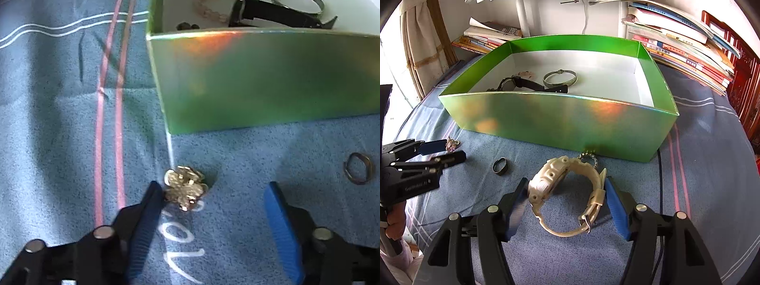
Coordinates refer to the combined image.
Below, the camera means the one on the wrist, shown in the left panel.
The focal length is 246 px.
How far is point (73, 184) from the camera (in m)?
0.126
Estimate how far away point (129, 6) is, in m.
0.218
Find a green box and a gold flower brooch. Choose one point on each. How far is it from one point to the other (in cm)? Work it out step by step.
Green box: pixel (312, 79), depth ≈ 11.2 cm
Gold flower brooch: pixel (183, 188), depth ≈ 12.5 cm
Difference in the image plane ≈ 8.5 cm
Depth difference = 12.5 - 11.2 = 1.3 cm
Distance = √(difference in the image plane² + depth difference²) = √(8.5² + 1.3²) = 8.6 cm
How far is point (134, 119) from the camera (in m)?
0.150
